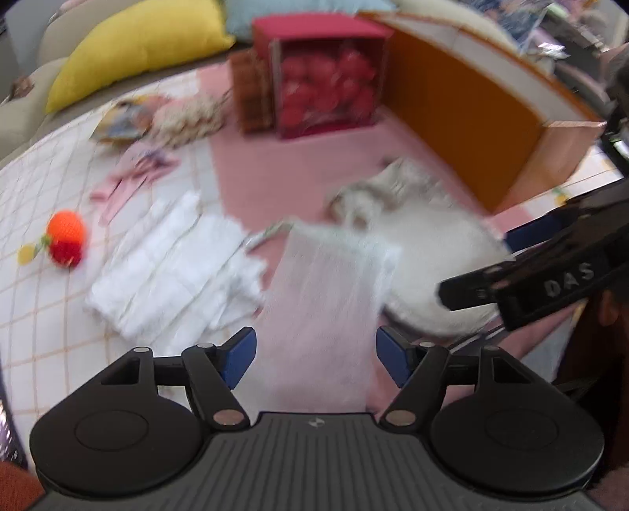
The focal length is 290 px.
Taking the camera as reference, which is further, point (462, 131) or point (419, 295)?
point (462, 131)

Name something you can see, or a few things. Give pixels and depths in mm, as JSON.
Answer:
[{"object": "white folded cloth", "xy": [172, 267], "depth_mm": 186}, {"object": "orange-red knitted toy", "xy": [65, 239], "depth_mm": 190}, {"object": "thin white gauzy cloth", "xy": [334, 298], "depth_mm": 195}]

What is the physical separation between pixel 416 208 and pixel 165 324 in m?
0.216

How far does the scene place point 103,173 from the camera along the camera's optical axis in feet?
0.899

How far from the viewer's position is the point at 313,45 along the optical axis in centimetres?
21.6

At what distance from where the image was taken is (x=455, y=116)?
238mm

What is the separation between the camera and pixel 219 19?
1.357ft

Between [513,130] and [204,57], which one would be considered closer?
[513,130]

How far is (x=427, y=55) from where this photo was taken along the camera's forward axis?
0.228 meters

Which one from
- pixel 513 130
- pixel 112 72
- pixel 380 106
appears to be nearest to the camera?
pixel 513 130

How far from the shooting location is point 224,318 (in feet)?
0.611

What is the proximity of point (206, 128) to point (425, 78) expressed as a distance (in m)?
0.247

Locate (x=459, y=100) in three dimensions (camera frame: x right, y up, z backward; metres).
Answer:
(0.137, 0.155, -0.224)

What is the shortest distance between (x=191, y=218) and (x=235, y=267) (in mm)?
54

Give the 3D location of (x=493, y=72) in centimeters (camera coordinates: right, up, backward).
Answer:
(28.6, 30.7, -33.2)

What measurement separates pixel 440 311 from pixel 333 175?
0.511 ft

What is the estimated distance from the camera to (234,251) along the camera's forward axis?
0.212 m

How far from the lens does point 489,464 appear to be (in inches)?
1.55
